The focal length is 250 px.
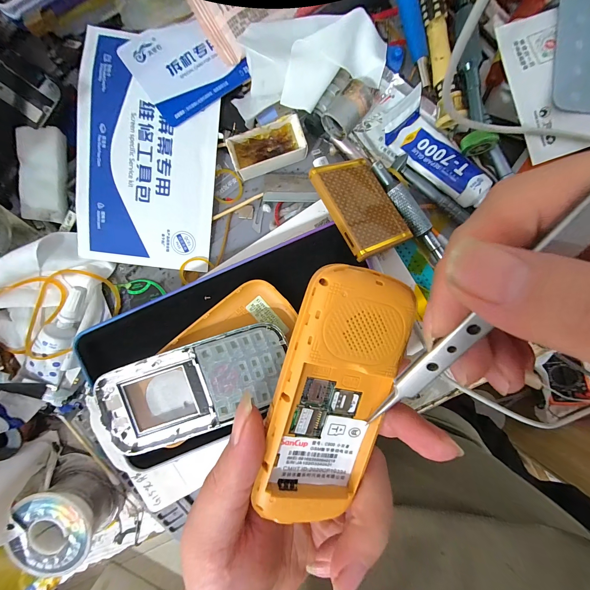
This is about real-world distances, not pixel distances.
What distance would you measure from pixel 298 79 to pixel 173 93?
7.8cm

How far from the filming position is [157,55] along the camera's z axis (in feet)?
0.51

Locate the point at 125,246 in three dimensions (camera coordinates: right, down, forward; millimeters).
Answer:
(-113, -33, 167)

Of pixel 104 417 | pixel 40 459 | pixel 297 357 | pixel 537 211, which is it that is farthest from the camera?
pixel 40 459

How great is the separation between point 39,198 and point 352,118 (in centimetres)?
19.9

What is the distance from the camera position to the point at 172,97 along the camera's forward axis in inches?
6.20

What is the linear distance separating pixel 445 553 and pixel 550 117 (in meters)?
0.31

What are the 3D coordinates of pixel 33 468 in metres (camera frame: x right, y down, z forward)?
(-0.174, 0.115, 0.167)

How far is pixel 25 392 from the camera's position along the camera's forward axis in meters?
0.17

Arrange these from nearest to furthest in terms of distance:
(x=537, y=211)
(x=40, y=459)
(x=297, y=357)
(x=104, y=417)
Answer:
1. (x=537, y=211)
2. (x=297, y=357)
3. (x=104, y=417)
4. (x=40, y=459)

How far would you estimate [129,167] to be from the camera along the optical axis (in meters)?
0.16

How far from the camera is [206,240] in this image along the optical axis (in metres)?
0.17

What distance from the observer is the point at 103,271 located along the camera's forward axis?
0.566 ft

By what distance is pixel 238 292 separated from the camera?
15.5 cm

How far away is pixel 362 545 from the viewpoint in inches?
4.22

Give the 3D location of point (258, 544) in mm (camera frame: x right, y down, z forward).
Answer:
(-16, 109, 110)

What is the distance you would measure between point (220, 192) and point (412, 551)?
0.32 m

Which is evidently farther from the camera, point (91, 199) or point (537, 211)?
point (91, 199)

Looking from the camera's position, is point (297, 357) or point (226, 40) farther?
point (226, 40)

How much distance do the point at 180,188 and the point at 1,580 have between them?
0.906 ft

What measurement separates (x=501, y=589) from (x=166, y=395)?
278 mm

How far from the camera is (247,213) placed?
6.87 inches

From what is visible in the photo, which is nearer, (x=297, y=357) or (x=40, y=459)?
(x=297, y=357)
